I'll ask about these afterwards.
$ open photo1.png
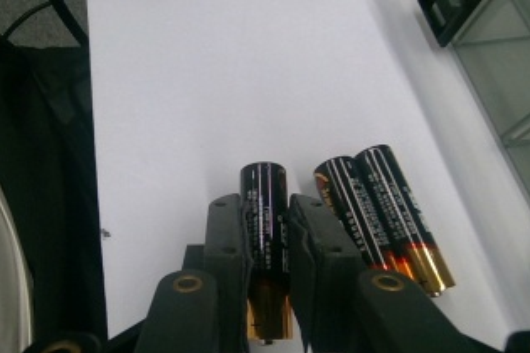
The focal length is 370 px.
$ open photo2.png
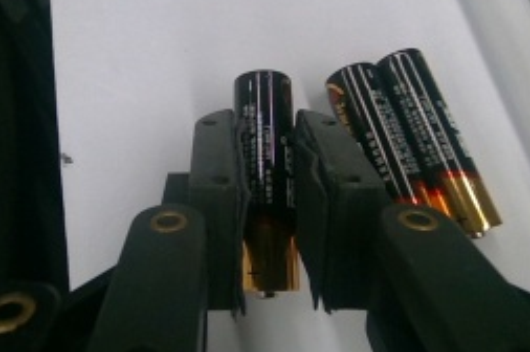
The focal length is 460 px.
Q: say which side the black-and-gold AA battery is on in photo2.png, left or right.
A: Right.
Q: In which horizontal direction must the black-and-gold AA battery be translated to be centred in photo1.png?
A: Left.
